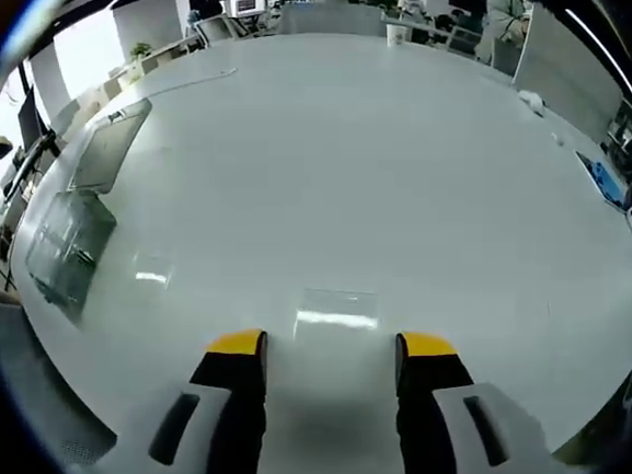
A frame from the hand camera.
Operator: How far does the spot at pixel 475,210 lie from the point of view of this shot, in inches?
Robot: Approximately 6.5in
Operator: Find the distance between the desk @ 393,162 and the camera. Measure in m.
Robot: Approximately 0.198m
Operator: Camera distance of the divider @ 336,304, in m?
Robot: Approximately 0.132m
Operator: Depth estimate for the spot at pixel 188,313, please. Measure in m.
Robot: Approximately 0.130m
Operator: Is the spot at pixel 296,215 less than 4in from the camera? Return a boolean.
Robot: False
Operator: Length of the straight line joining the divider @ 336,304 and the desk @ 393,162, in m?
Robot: Approximately 0.140m
